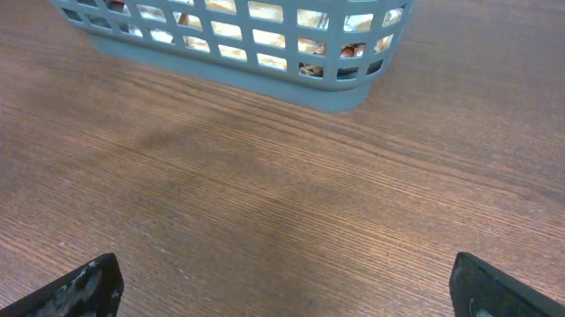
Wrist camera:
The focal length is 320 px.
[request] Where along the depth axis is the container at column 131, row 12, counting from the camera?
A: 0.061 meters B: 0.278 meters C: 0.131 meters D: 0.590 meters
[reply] B
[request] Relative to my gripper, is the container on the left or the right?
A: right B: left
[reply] B
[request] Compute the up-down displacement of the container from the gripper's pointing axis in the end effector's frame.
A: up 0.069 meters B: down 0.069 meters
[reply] A
